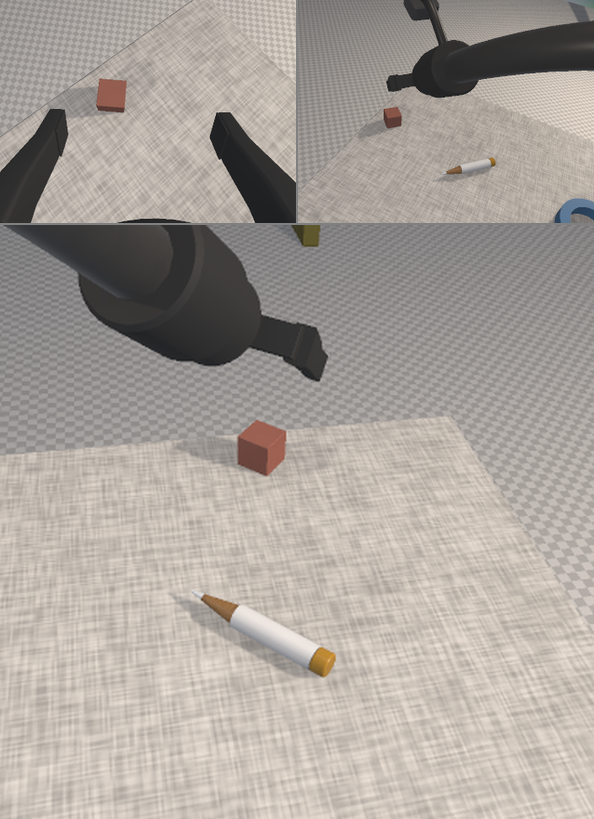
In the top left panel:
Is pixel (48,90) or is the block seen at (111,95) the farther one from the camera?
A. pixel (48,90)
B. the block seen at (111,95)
A. pixel (48,90)
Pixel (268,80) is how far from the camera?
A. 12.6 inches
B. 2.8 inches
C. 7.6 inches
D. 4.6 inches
A. 12.6 inches
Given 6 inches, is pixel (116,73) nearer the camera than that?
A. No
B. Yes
A. No
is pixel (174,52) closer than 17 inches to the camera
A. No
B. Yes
B. Yes
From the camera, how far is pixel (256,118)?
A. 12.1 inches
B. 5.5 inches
A. 12.1 inches
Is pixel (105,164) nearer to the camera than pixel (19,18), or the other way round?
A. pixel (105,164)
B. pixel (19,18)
A. pixel (105,164)
